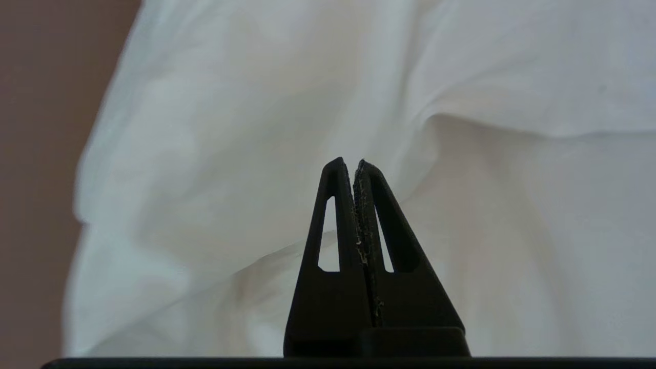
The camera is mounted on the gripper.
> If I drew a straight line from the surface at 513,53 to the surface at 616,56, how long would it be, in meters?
0.053 m
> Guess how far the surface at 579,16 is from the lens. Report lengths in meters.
0.191 m
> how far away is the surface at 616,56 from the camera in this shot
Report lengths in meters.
0.185 m
